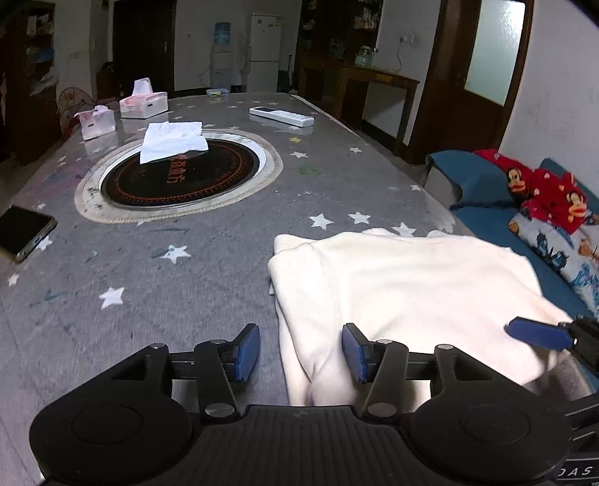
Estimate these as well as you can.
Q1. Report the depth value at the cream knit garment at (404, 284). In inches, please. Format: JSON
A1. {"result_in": 7.7}

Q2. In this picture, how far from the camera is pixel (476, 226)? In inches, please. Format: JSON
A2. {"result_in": 36.5}

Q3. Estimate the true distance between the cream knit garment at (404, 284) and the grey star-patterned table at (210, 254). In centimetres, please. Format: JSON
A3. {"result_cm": 15.9}

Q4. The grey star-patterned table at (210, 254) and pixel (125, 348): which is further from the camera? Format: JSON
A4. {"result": "grey star-patterned table at (210, 254)"}

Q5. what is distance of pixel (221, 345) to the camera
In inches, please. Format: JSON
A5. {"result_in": 4.2}

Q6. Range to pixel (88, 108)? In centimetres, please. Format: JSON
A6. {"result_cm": 233.2}

